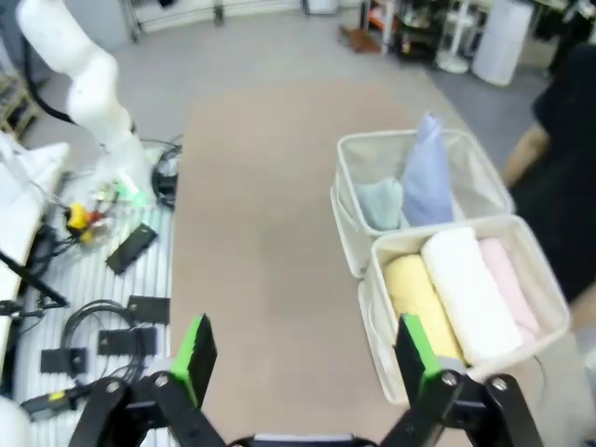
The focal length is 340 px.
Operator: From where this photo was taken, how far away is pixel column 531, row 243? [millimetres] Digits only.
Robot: 468
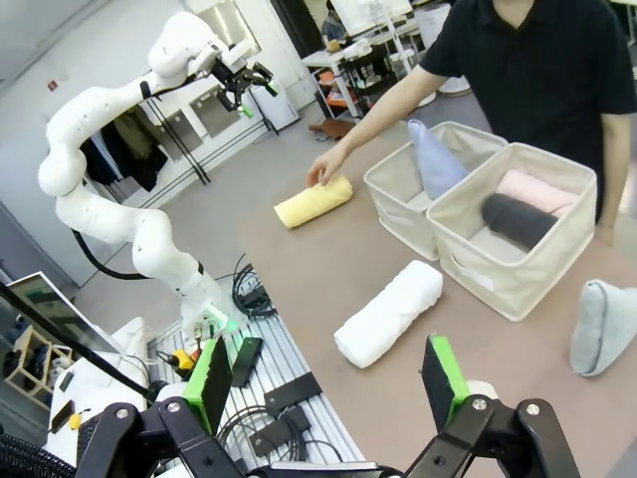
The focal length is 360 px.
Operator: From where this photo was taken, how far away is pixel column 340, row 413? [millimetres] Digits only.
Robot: 578
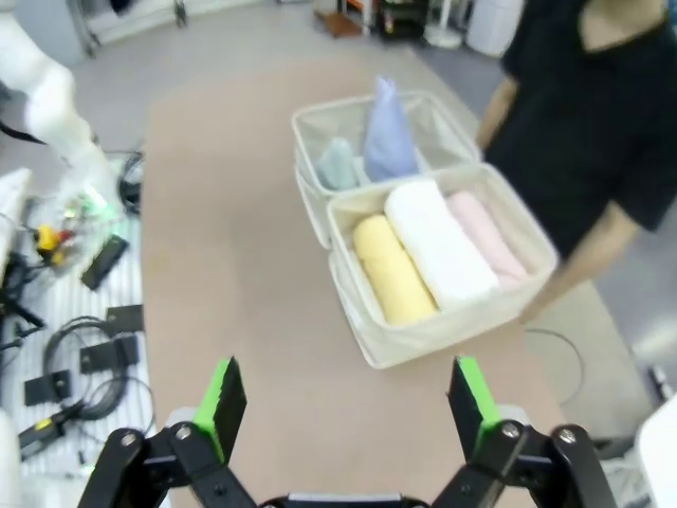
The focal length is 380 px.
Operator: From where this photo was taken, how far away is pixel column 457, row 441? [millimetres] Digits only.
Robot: 489
